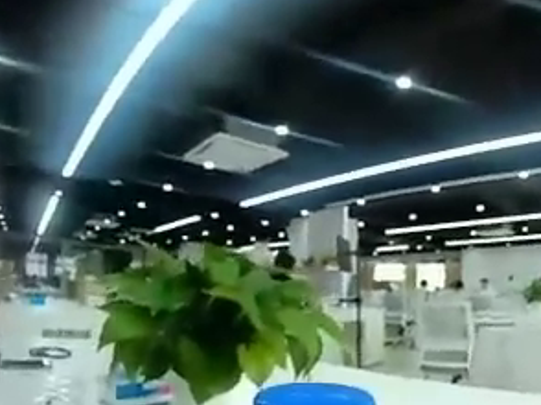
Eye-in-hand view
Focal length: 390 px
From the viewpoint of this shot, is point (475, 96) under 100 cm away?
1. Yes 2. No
2
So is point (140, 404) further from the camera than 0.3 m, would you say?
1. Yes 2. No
1
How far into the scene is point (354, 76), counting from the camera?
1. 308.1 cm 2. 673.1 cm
1
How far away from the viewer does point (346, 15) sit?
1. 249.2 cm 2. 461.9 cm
1
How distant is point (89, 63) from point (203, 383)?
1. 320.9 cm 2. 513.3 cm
1
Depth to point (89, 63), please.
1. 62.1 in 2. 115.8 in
2
